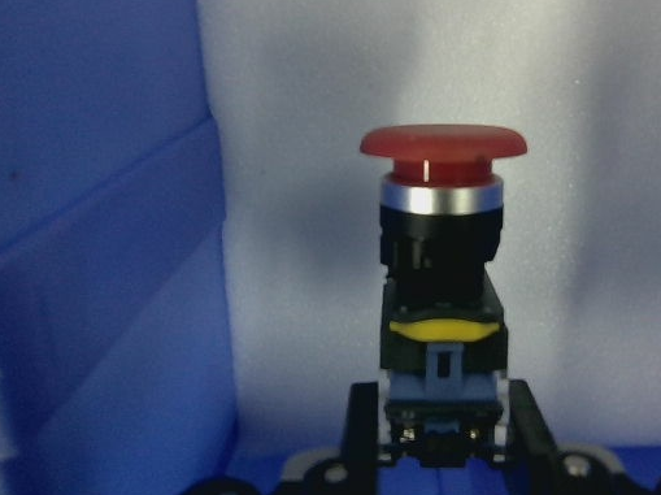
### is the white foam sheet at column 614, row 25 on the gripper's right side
Yes.

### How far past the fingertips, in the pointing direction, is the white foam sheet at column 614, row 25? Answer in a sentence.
The fingertips would come level with the white foam sheet at column 614, row 25 after a forward move of 2.6 centimeters.

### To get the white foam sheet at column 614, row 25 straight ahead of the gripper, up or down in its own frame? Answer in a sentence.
In the gripper frame, the vertical direction toward the white foam sheet at column 614, row 25 is up.

